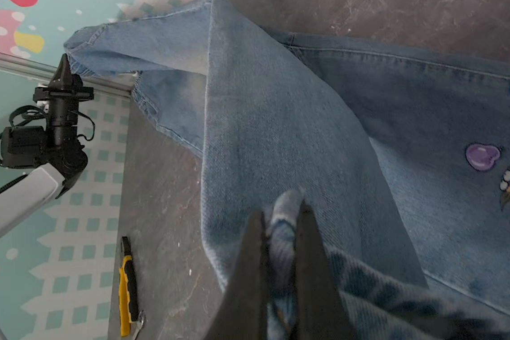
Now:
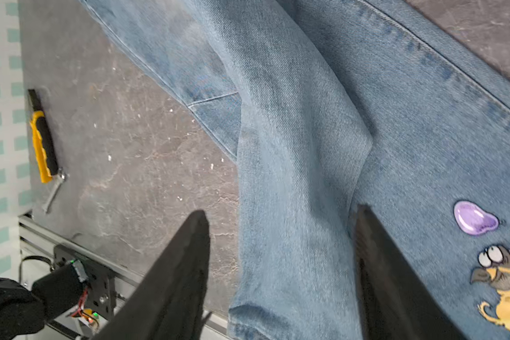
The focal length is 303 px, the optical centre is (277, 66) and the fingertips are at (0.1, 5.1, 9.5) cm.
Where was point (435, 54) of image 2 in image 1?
[411, 60]
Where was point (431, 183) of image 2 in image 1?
[443, 146]
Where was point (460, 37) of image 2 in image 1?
[423, 46]
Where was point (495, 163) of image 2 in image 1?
[474, 106]
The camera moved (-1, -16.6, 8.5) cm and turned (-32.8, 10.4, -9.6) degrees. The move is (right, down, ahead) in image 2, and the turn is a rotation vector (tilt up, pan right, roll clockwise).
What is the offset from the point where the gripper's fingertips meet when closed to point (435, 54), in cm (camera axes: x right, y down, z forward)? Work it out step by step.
Match in image 1: (411, 60)
Lens distortion: small
Without the rotation = (411, 60) rotated by (32.8, -10.4, 9.6) degrees = (380, -107)
Shift in y = -107 - 54 = -161 px
Pixels from centre = -107 - 66 = -173 px
Depth = (focal length * move down - pixels from centre * move ahead) / shift = (303 * (-16.6) - (-173) * 8.5) / (-161) = (-5029.8 - (-1470.5)) / (-161) = -3559.3 / (-161) = 22.1 cm
Right of the camera = (x - centre x) * depth / focal length = (435 - 277) * 22.1 / 303 = 11.5 cm
Down from the camera = (y - centre y) * depth / focal length = (54 - 66) * 22.1 / 303 = -0.9 cm
From the fingertips = (right, down, depth) - fingertips = (11.5, -0.9, 22.1) - (0.1, 5.1, 9.5) = (11.4, -6.0, 12.6) cm
Between the fingers? no
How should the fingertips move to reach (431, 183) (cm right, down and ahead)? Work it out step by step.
Match in image 1: (443, 146)
Lens distortion: small
Without the rotation = (443, 146) rotated by (32.8, -10.4, 9.6) degrees = (376, -11)
Shift in y = -11 - 183 = -194 px
Pixels from centre = -11 - 66 = -77 px
Depth = (focal length * move down - pixels from centre * move ahead) / shift = (303 * (-16.6) - (-77) * 8.5) / (-194) = (-5029.8 - (-654.5)) / (-194) = -4375.3 / (-194) = 22.6 cm
Right of the camera ~ 11.5 cm
Down from the camera ~ 8.2 cm
From the fingertips = (right, down, depth) - fingertips = (11.5, 8.2, 22.6) - (0.1, 5.1, 9.5) = (11.4, 3.1, 13.1) cm
Between the fingers? no
